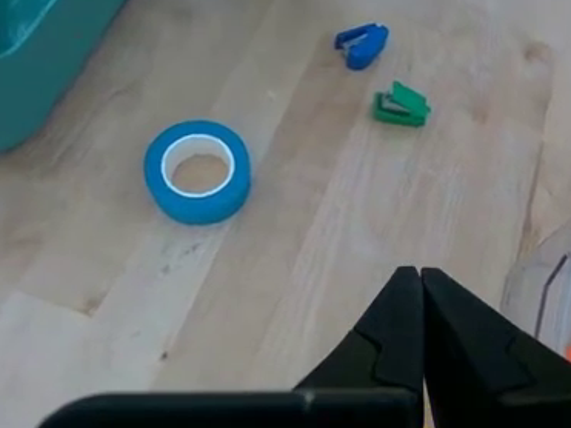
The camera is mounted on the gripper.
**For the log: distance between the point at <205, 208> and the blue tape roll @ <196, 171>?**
around 3.4 cm

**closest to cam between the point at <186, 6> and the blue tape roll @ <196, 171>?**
the blue tape roll @ <196, 171>

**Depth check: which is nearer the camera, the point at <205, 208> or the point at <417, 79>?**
the point at <205, 208>

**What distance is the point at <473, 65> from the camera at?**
around 37.9 cm

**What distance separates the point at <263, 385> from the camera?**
around 29.4 cm

